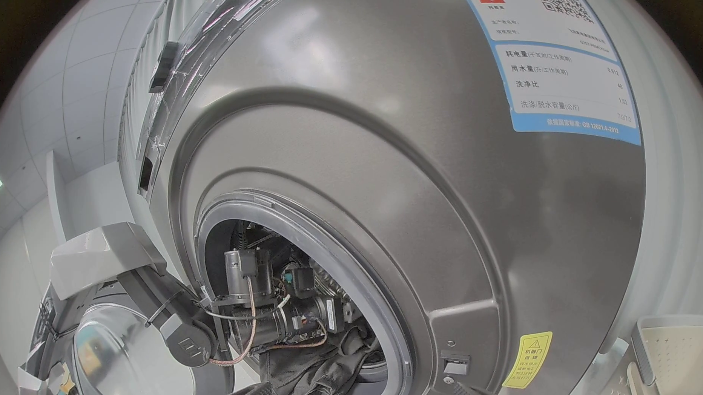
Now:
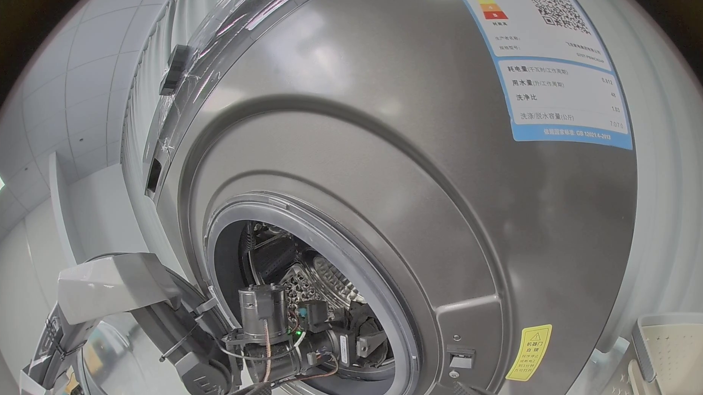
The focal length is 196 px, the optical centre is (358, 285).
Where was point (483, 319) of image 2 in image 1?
[479, 324]
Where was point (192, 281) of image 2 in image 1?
[185, 281]
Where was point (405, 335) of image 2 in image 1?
[397, 340]
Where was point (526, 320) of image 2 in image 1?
[525, 326]
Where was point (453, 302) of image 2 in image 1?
[448, 306]
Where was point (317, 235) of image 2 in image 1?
[305, 235]
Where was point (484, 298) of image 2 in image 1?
[480, 302]
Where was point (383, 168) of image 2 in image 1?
[373, 164]
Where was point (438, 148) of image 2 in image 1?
[431, 142]
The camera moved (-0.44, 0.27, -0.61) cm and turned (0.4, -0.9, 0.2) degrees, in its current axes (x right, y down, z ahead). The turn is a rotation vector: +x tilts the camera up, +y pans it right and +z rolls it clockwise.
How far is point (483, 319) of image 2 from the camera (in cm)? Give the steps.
Match in image 1: (479, 324)
Lens distortion: too large to triangulate
Depth ≈ 11.1 cm
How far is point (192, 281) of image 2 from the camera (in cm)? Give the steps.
Match in image 1: (185, 281)
Lens distortion: too large to triangulate
Depth ≈ 32.0 cm
